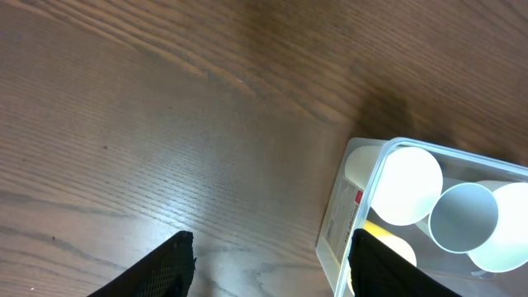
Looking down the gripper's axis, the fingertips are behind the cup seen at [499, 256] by 6.9 inches.
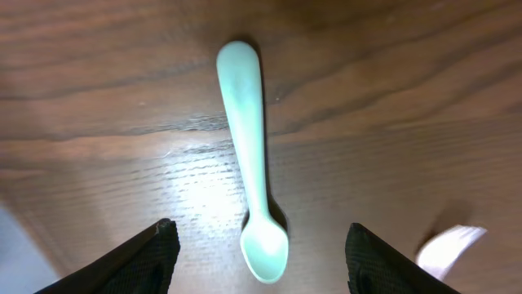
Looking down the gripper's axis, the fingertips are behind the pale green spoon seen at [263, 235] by 2.6 inches.
